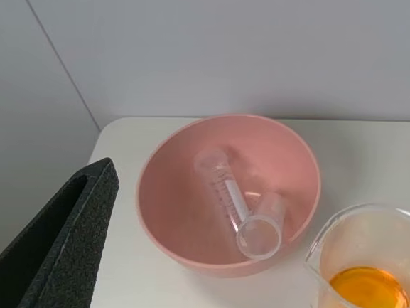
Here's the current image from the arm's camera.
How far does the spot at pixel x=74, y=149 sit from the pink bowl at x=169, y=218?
24.0 centimetres.
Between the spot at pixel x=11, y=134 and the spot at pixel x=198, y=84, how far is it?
25.4 centimetres.
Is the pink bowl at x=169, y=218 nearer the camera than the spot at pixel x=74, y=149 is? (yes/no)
Yes.
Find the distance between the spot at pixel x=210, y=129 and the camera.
42.2 centimetres.
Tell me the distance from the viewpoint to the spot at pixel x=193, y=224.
42.3 centimetres.
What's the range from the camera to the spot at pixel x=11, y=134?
58.9 centimetres.
